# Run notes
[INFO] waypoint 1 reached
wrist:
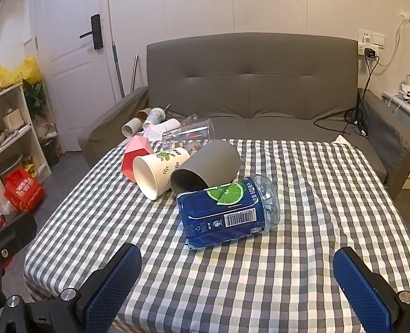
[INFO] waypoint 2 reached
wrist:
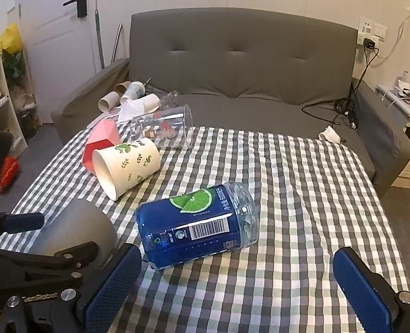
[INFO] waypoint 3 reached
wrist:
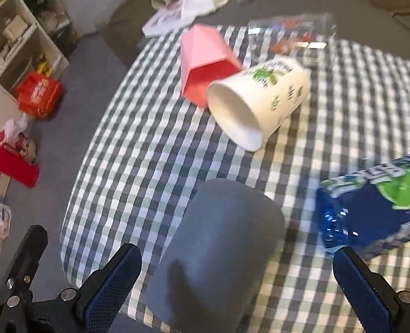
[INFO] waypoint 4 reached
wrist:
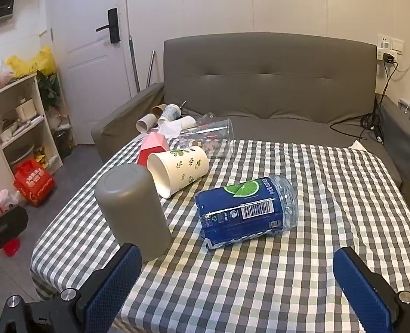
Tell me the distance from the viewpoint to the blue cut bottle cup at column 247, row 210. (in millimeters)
234 millimeters
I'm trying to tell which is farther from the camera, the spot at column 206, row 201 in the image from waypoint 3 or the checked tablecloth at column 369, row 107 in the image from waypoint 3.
The checked tablecloth at column 369, row 107 in the image from waypoint 3
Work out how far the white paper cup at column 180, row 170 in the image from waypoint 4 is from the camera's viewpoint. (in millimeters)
338 millimeters
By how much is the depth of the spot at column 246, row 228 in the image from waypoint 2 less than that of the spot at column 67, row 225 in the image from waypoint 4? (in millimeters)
122 millimeters
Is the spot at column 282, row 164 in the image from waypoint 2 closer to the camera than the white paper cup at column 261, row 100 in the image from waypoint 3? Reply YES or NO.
NO
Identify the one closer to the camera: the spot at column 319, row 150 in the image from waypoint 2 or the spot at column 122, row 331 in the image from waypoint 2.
The spot at column 122, row 331 in the image from waypoint 2
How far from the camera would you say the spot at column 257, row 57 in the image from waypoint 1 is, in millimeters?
1060 millimeters
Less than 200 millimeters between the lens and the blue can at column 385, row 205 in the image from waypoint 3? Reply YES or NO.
YES
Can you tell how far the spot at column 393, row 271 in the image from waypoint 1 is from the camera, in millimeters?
180 millimeters
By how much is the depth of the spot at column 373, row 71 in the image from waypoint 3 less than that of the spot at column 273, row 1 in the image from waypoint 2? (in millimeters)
672 millimeters
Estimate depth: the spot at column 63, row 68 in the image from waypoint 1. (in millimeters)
1490 millimeters
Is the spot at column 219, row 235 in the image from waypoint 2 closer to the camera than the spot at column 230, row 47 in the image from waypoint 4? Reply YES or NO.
YES
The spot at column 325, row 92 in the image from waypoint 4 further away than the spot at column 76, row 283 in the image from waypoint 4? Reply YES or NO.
YES
